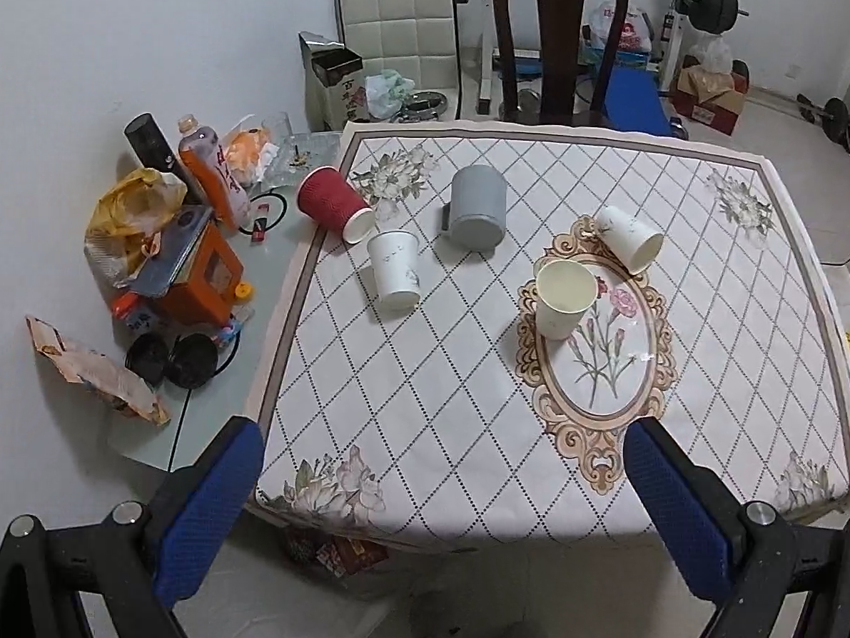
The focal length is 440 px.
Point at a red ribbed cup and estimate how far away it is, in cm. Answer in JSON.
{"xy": [335, 203], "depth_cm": 62.7}
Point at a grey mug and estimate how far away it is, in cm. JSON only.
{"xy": [477, 205], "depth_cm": 58.8}
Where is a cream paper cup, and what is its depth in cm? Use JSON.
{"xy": [563, 300], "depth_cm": 49.0}
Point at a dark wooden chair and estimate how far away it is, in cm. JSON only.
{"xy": [563, 43], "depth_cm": 117.1}
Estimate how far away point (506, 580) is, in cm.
94.4
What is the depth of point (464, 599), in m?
0.916
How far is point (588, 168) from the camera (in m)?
0.729
